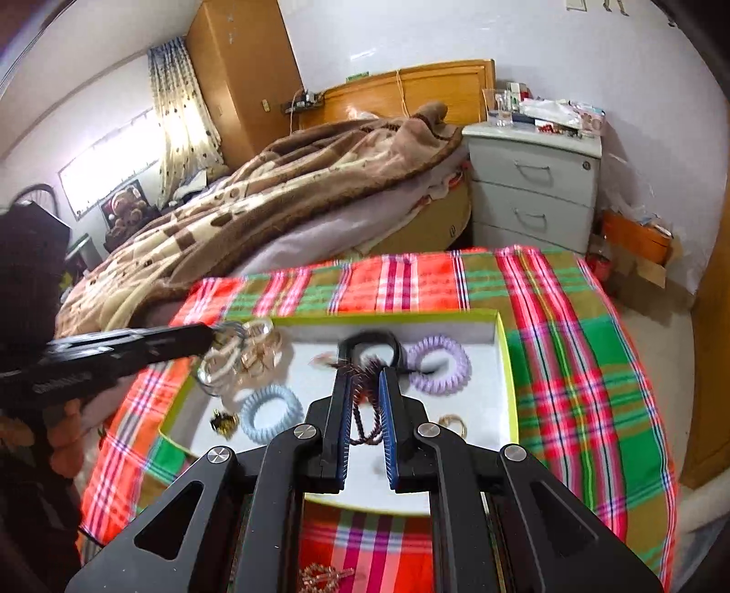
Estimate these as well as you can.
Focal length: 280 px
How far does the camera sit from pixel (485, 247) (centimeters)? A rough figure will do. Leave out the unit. 86
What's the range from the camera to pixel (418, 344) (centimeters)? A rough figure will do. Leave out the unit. 23
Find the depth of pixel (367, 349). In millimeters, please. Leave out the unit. 250
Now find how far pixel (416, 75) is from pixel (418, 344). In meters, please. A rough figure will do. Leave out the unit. 1.32
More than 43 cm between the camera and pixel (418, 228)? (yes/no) Yes.
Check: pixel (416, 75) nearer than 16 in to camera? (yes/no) No.
